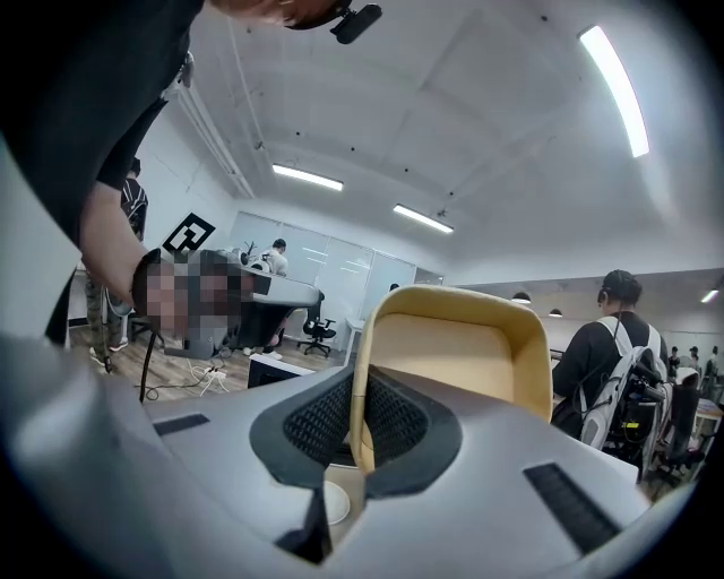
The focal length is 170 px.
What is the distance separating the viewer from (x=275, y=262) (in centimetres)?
227.4

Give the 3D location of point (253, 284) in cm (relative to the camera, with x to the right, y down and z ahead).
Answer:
(-11.3, -0.1, 16.1)

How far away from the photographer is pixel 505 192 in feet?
7.984

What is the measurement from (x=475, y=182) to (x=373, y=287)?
3.039 metres

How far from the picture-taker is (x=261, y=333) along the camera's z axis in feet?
0.658

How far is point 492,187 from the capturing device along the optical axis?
2.447 metres

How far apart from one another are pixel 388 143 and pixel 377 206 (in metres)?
1.717

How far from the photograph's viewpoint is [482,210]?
3.132 metres

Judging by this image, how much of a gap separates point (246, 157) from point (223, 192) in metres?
0.946

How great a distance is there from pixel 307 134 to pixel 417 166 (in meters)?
2.135

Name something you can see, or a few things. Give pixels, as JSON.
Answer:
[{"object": "food container", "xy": [458, 351]}]

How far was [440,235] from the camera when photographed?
14.277 ft

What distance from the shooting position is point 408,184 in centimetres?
307.2

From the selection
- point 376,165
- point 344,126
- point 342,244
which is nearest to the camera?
point 344,126

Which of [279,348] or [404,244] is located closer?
[279,348]

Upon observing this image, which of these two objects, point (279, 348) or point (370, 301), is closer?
point (279, 348)

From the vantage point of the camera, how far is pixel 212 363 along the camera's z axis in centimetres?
156.7

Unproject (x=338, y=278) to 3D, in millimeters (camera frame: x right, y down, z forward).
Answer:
(-539, -153, 3845)
